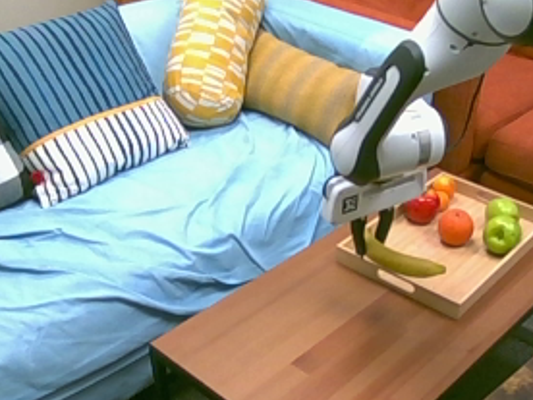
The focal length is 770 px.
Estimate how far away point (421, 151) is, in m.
1.124
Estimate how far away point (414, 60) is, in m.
0.966
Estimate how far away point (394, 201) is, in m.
1.326
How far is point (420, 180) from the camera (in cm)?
132.9
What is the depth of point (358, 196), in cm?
127.5
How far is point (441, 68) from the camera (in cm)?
96.2
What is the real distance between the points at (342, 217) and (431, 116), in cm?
23.7
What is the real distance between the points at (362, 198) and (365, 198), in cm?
0.7
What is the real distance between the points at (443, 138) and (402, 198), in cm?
21.1
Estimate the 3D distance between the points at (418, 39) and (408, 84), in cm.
5.6
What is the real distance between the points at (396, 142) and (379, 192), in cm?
20.5
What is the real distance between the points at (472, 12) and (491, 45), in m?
0.053
